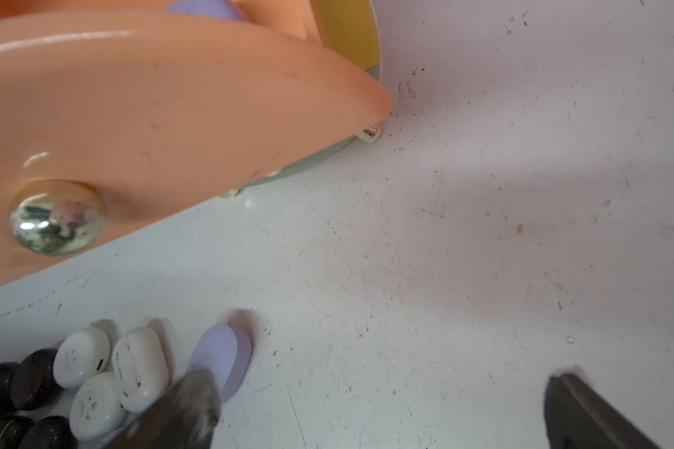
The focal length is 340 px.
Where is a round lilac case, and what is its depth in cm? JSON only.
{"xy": [222, 353], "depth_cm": 27.0}
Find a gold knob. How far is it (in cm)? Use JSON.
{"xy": [56, 221], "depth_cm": 10.2}
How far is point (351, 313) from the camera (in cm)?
27.7
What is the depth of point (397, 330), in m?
0.263
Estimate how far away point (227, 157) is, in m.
0.117
